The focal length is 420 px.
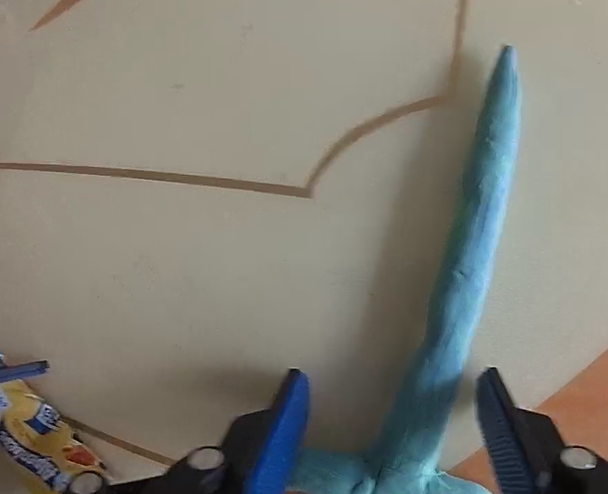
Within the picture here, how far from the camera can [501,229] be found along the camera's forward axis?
0.116 m

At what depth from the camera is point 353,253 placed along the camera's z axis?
0.124 metres

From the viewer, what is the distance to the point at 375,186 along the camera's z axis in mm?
125

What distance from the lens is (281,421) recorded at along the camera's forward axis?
95 mm

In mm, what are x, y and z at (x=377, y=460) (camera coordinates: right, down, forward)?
(19, 62, 110)

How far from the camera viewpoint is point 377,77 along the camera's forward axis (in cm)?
13.1

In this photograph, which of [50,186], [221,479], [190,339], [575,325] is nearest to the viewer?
[221,479]

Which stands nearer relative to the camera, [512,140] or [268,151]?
[512,140]

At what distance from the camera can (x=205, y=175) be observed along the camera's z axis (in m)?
0.138

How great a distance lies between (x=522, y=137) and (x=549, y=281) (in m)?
0.047

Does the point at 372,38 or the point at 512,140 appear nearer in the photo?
the point at 512,140

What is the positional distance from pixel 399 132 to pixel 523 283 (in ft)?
0.197

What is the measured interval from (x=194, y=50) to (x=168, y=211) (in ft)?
0.207

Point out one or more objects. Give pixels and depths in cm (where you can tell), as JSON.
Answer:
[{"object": "teal clay sword", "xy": [466, 249], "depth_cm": 10.9}, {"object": "wrapper", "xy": [36, 445]}]

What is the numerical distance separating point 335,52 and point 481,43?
51 millimetres

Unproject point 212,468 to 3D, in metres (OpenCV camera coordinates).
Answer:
(-0.020, 0.043, 0.076)

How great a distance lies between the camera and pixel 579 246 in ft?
0.360

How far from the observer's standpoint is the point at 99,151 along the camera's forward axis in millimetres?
150
